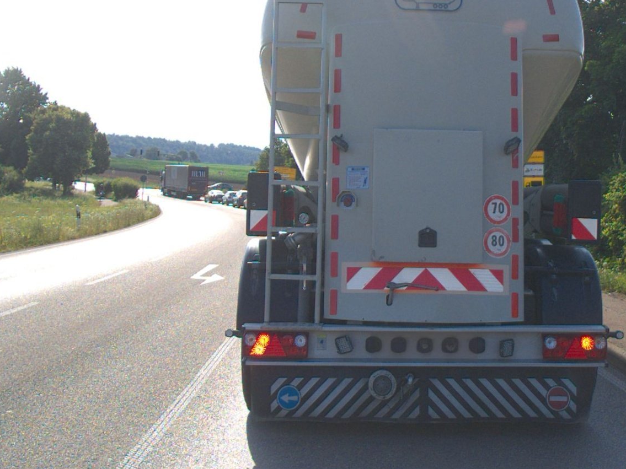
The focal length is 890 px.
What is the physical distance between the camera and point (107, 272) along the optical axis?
18381mm

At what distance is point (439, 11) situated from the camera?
602cm

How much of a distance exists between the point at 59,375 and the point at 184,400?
1.69 meters

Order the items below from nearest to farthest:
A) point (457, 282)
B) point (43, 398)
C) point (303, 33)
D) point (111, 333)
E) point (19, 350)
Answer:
point (457, 282), point (303, 33), point (43, 398), point (19, 350), point (111, 333)

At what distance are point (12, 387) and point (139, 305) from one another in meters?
5.69

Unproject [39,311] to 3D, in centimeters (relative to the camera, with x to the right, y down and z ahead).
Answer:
(-361, 96, 1225)

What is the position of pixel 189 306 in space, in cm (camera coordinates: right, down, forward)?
(-177, 98, 1312)

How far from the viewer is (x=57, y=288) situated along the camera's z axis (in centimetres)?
1513

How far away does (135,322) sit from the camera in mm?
11262

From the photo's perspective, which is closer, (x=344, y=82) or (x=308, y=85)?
(x=344, y=82)

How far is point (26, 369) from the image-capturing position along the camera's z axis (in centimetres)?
830

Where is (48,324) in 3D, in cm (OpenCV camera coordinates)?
(-315, 103, 1105)

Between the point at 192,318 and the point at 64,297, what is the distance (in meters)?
3.09

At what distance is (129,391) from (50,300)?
261 inches

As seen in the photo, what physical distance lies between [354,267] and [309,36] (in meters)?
1.59

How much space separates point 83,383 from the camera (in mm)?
7657

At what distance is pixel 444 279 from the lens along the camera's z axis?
228 inches

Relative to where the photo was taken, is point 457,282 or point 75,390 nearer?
point 457,282

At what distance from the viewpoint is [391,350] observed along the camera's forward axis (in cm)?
587

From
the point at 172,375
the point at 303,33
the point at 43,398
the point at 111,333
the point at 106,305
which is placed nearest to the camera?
the point at 303,33

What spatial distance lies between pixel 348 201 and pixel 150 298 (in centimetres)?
849

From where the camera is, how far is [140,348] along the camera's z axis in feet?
30.9

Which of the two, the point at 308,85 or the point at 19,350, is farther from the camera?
the point at 19,350
